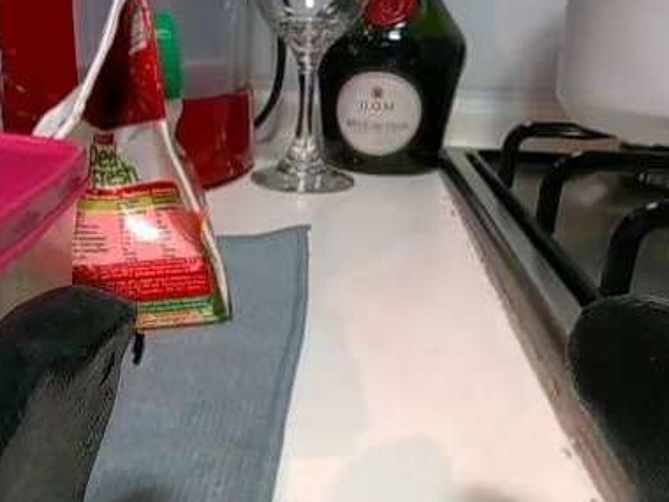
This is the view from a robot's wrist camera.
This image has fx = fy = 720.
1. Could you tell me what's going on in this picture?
A gripper with two dark fingers is over a white kitchen counter with a grey cloth, a red and white packet, a stemmed glass and a dark bottle, next to a gas stove.
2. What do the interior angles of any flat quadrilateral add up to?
They add up to 360 degrees.
3. Does pixel (511, 374) fall at a range of less than 12 inches from the camera? Answer yes or no.
Yes
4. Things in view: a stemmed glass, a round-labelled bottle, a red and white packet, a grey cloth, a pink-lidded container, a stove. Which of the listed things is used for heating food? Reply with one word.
Stove
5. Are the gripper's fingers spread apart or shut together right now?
Open, fingers apart
